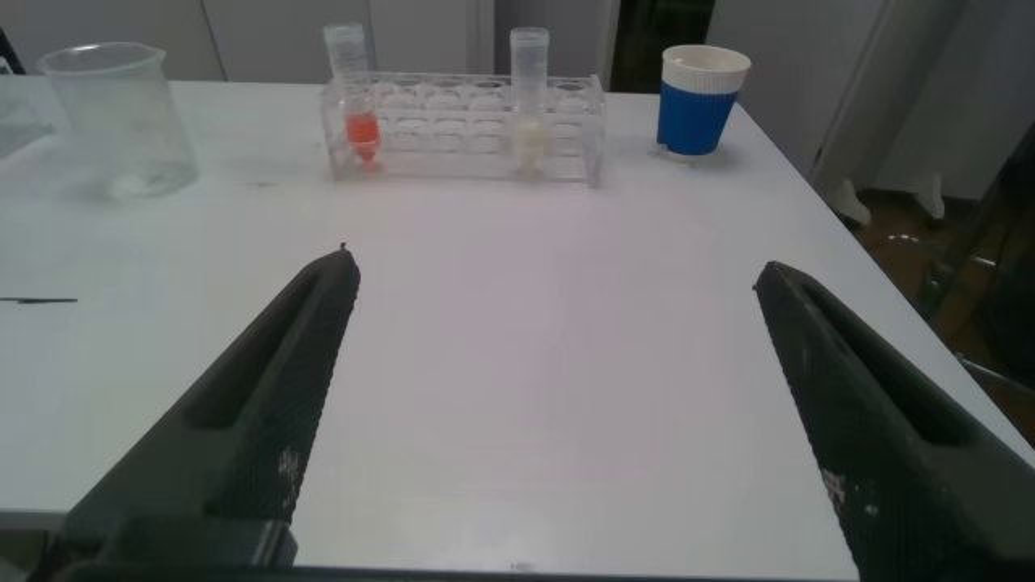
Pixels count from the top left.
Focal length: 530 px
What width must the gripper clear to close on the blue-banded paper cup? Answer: To grasp the blue-banded paper cup, the gripper must open about 6.2 centimetres.
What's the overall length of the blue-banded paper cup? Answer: Based on the photo, the length of the blue-banded paper cup is estimated at 10.3 centimetres.
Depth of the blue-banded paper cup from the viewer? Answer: The camera depth at the blue-banded paper cup is 44.5 centimetres.
